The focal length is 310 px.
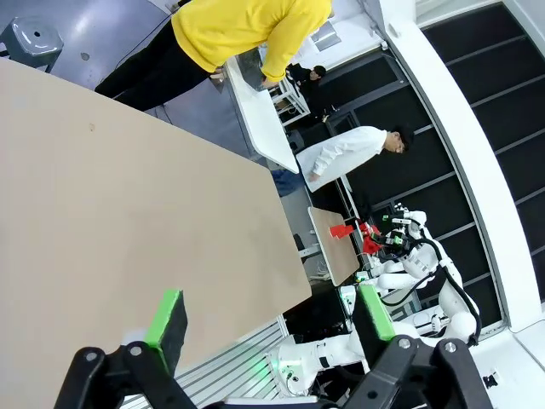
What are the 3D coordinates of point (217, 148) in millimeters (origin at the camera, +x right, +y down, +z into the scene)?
(-184, -204, 1017)

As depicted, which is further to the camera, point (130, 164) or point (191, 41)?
point (191, 41)

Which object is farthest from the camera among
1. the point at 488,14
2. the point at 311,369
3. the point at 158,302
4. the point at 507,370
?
the point at 488,14

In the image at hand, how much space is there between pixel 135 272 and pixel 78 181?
193 mm

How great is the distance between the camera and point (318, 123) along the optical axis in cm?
430.1

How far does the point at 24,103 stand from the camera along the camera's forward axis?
39.0cm

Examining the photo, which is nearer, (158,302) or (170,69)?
(158,302)

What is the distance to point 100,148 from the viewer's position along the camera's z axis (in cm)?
54.3

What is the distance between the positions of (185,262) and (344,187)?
377.3cm

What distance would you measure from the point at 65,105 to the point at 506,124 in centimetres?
446.8

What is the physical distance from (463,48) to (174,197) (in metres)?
4.494

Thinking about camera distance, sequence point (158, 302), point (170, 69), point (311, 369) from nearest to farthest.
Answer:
point (158, 302) < point (311, 369) < point (170, 69)

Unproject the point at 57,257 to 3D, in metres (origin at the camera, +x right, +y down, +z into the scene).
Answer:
(-0.323, 0.073, 0.384)

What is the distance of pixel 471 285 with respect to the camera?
347.4 centimetres

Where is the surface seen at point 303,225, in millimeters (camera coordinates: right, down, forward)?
(376, 191, 3701)

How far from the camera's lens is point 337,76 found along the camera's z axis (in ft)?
13.663

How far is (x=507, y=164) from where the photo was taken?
3.154 meters

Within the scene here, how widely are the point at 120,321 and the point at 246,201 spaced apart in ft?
2.195

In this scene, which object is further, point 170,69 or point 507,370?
point 507,370

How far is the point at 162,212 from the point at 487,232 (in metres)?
3.951

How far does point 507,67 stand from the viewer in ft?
10.031

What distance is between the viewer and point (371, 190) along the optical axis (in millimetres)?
4073

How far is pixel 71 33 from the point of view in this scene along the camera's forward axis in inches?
60.46
